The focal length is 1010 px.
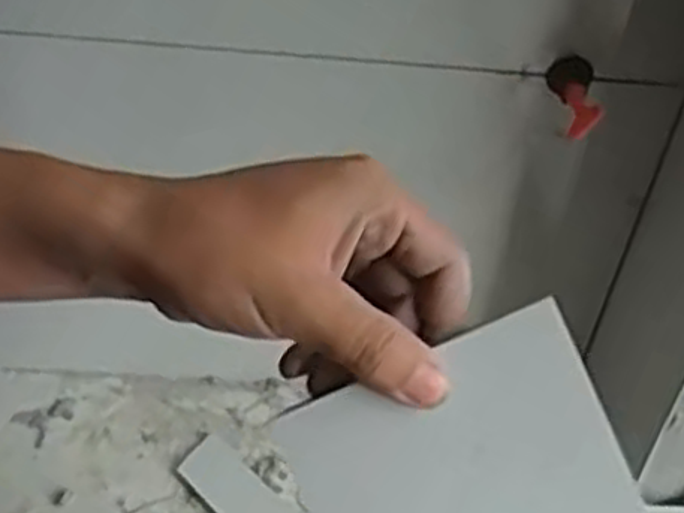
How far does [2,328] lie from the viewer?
94.2cm

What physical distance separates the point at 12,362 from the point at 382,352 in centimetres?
62.2

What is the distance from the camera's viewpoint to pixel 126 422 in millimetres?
903

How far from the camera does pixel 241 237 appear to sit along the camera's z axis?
1.274 feet

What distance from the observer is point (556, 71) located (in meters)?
0.715

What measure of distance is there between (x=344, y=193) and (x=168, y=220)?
0.070 m

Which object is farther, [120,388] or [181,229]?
[120,388]

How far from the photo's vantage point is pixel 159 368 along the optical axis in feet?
3.076

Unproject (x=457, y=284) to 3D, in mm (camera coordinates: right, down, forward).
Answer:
(47, 11, 415)

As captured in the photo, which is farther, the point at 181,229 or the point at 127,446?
the point at 127,446

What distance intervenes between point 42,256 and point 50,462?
50.0 cm

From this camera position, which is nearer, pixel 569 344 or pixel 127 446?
pixel 569 344

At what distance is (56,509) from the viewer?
833 millimetres

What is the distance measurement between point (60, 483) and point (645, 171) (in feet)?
1.759

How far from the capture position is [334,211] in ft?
1.304

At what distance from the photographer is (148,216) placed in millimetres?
398

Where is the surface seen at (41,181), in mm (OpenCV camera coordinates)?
(-122, -31, 407)

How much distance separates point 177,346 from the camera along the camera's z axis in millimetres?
938

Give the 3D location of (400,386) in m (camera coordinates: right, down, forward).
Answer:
(0.023, 0.050, 0.398)

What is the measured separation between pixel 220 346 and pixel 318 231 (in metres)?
0.548

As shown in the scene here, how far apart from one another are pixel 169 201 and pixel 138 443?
52.6 centimetres
